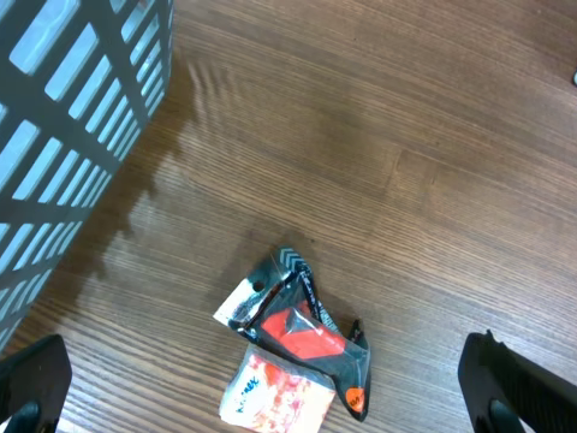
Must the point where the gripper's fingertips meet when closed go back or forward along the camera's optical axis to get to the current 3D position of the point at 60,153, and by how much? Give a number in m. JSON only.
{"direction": "forward", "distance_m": 0.054}

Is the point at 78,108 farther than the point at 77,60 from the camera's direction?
Yes

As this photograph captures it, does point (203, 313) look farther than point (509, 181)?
No

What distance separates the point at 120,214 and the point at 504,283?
0.336 metres

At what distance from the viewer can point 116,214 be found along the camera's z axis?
0.299 m

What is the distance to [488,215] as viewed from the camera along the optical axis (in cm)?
35.9

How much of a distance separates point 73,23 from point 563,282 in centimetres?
42.5

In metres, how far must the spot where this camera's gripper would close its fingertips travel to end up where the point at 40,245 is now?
0.154

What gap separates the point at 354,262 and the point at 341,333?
0.197 ft

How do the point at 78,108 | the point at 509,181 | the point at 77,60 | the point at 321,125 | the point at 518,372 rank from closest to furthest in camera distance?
the point at 518,372 → the point at 77,60 → the point at 78,108 → the point at 321,125 → the point at 509,181

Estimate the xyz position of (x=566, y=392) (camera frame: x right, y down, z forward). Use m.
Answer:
(0.047, 0.030, 0.068)

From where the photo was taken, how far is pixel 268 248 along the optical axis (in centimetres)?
32.0

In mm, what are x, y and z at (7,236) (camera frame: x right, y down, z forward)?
(-109, 8, 144)

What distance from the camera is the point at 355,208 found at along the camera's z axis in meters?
0.336

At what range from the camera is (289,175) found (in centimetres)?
32.7

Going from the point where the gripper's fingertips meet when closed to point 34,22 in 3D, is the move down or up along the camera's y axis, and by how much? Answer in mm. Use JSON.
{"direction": "up", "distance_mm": 83}

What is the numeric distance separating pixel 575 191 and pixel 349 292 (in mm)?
239

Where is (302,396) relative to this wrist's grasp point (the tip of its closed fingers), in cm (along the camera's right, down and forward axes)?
(1.6, 9.8, 19.2)

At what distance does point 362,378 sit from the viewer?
29.6 cm

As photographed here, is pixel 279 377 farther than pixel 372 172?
No

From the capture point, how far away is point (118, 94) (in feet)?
0.576

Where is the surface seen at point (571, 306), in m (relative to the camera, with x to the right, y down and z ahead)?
(0.260, 0.082, 0.370)

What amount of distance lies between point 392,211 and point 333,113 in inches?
3.86

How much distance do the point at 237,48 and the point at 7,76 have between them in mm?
255

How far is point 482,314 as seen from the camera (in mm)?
353

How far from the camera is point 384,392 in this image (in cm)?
33.2

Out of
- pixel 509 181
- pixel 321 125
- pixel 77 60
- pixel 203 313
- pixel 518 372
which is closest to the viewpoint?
pixel 518 372
